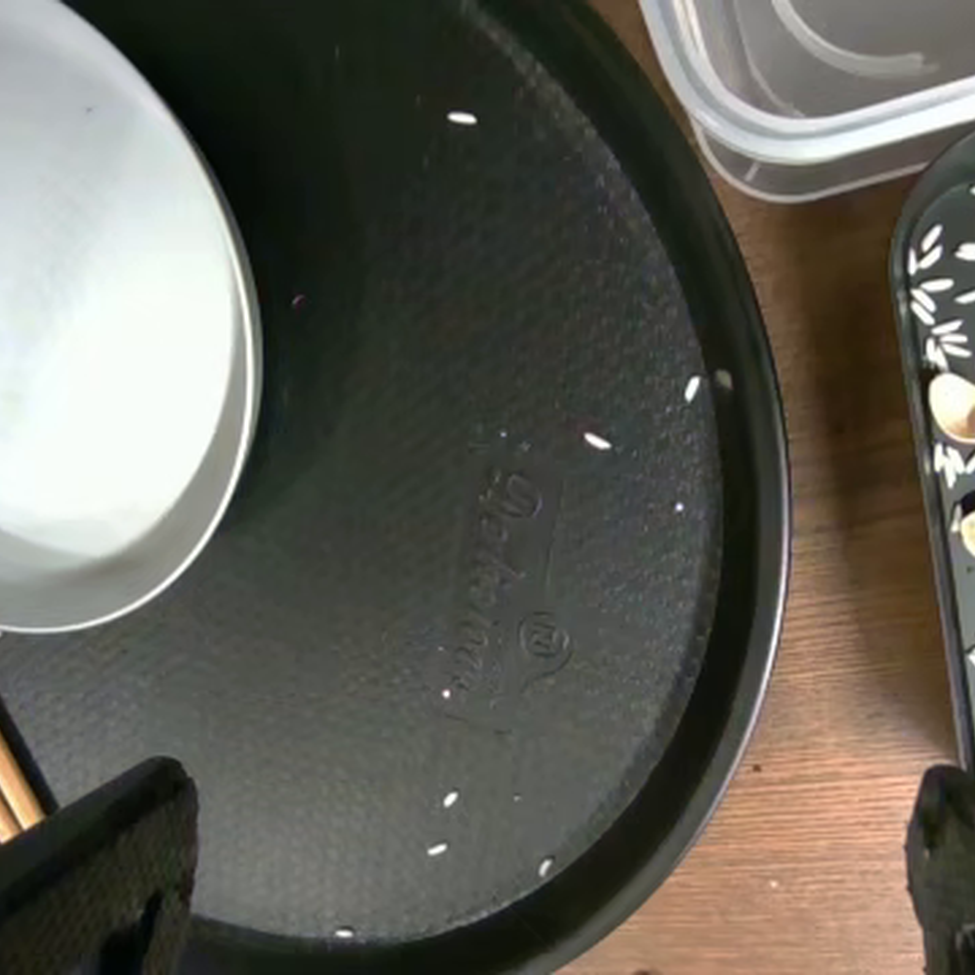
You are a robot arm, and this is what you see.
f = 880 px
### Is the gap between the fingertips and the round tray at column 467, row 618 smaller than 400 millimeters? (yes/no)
Yes

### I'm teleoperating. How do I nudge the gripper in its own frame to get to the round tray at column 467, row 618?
24 millimeters to the left, 71 millimeters down, 145 millimeters forward

